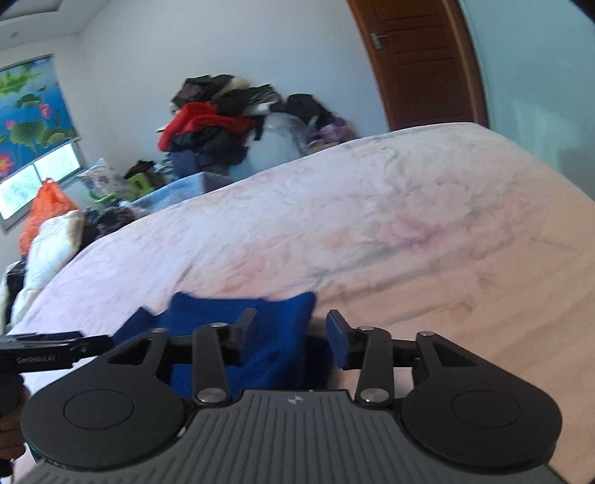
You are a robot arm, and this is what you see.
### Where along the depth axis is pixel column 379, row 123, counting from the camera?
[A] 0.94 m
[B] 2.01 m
B

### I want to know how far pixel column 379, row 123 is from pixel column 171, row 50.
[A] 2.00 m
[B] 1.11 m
A

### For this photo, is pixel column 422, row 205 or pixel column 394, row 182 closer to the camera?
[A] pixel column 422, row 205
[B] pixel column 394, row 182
A

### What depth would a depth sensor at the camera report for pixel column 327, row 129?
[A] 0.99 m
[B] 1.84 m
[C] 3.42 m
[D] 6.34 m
B

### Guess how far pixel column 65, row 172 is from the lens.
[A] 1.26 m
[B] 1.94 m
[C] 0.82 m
B

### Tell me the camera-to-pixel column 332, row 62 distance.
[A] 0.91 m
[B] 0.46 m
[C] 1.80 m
C

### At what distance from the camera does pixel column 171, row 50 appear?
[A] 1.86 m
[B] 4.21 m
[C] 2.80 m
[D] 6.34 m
A

